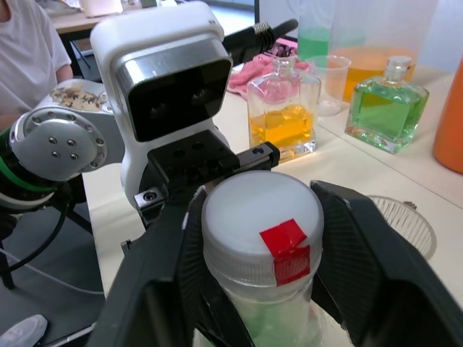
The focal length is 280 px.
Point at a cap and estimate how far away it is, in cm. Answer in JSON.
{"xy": [261, 221], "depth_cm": 8.0}
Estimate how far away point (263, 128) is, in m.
0.388
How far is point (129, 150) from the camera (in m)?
0.135
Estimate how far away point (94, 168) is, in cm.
21.8
